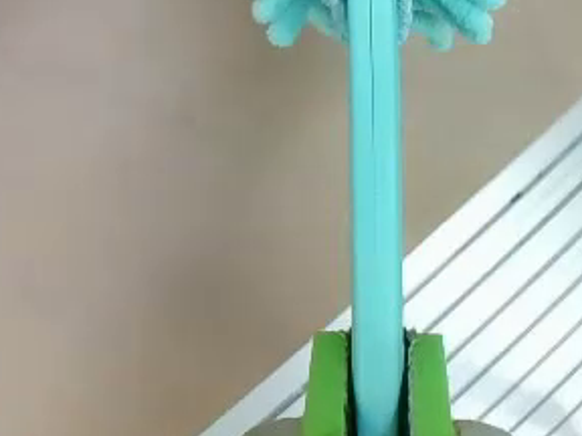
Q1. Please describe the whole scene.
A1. A gripper with green fingers holds the light blue handle of a duster, whose fluffy head is partly visible at the top. Behind it is a plain brownish surface, with a white slatted or grooved object at the lower right.

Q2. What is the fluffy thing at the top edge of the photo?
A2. The head of a duster

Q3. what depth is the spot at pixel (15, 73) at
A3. 337 mm

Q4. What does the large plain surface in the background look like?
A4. It is a smooth, blurry, brownish-beige surface.

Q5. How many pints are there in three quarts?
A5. There are six pints in three quarts.

